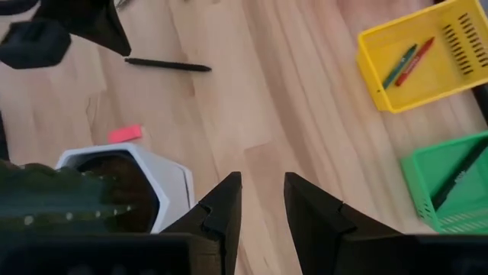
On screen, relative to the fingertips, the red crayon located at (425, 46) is higher.
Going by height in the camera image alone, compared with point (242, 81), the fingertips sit lower.
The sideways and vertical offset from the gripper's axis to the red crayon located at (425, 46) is 10.1 in to the right and 2.2 in up.
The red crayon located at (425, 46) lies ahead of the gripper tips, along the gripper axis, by 11.3 in.
